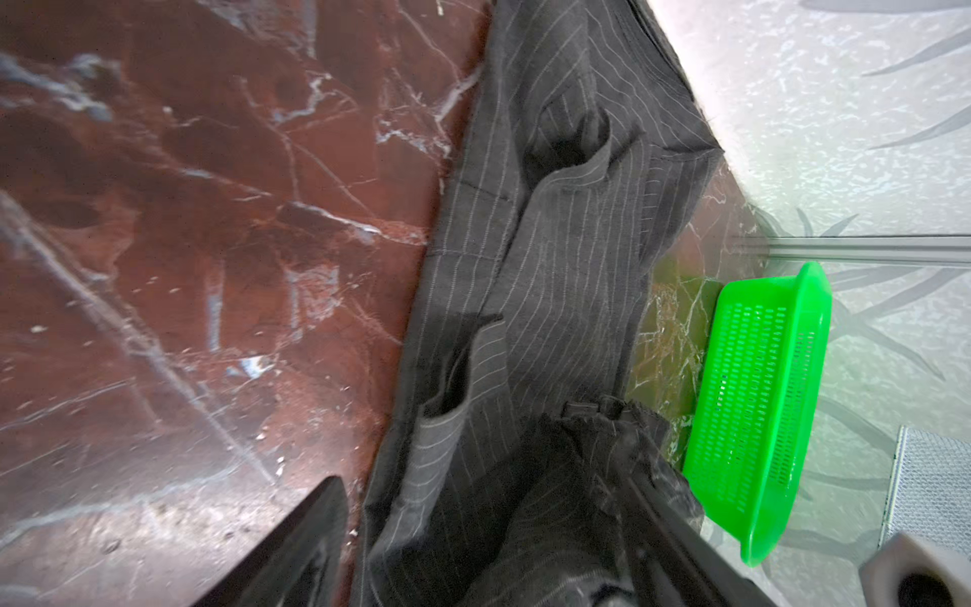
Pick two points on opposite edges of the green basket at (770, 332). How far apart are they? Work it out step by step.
True size ≈ 31.0 cm
Opposite edges: (729, 532), (782, 277)
Size in the image = √((782 − 729)² + (532 − 277)²) = 260 px
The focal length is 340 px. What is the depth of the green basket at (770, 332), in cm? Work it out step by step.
Depth = focal length × true size / size in the image = 340 × 31.0 / 260 = 40.5 cm
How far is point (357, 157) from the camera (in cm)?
17.4
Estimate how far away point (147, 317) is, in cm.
13.4
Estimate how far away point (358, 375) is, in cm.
18.9
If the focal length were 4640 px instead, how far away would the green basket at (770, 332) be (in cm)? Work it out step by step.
Depth = focal length × true size / size in the image = 4640 × 31.0 / 260 = 553.2 cm
